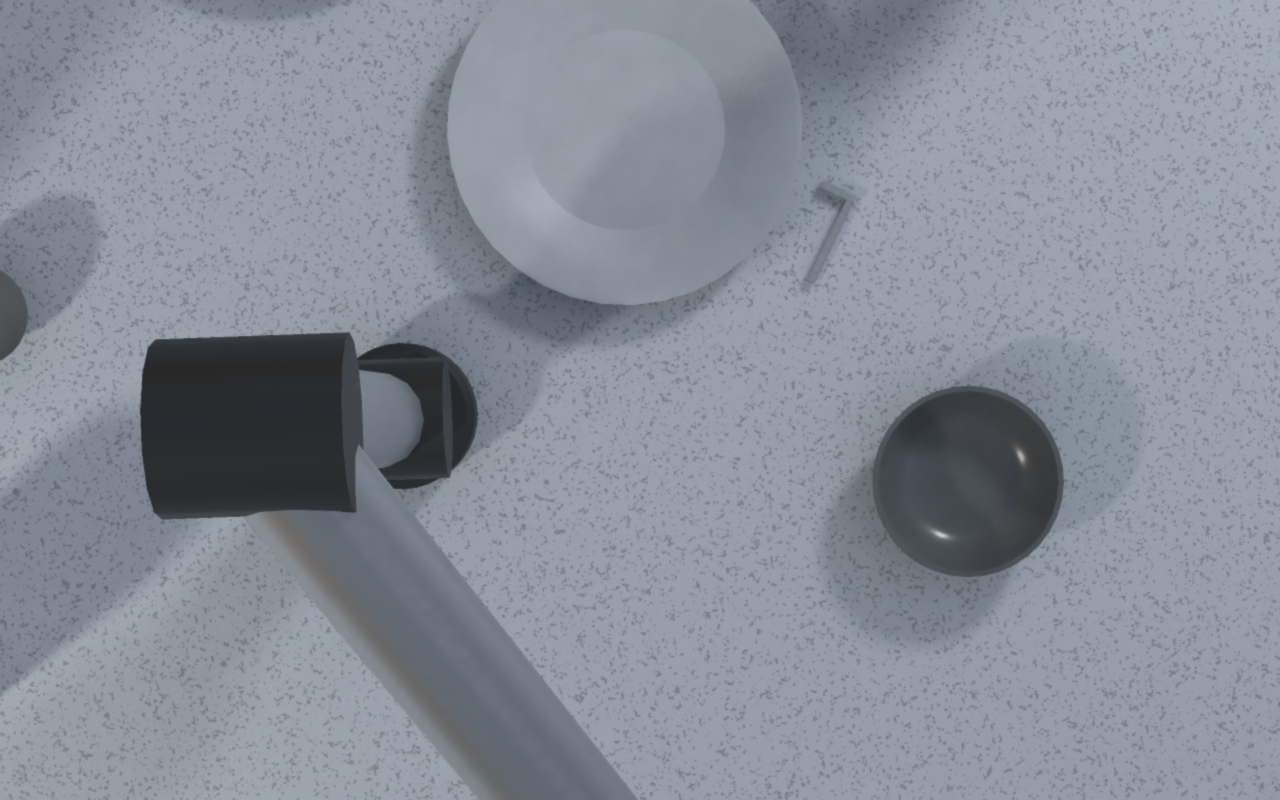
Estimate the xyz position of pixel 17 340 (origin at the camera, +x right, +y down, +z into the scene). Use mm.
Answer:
(-341, -33, 1357)

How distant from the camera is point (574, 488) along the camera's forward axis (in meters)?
1.390

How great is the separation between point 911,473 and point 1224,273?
0.209 meters

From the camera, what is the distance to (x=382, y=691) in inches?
54.79

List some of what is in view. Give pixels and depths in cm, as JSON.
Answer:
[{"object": "plate", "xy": [624, 141], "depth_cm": 138.4}]

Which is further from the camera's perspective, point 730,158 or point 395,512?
point 730,158

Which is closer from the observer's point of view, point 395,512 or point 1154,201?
point 395,512

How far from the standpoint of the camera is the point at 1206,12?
138.7 cm

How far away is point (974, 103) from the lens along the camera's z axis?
1388mm

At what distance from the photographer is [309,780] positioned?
4.568ft

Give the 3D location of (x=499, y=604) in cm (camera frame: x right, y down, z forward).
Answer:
(-7.9, 11.5, 139.1)

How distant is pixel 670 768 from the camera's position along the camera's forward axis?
1.392 meters

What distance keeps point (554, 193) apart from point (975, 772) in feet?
1.320

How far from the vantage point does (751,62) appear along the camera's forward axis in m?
1.374

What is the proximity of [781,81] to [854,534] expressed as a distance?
25.6 cm

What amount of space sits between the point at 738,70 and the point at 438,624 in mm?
584

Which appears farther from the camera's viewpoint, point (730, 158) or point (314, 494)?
point (730, 158)

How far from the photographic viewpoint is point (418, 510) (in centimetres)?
139.0
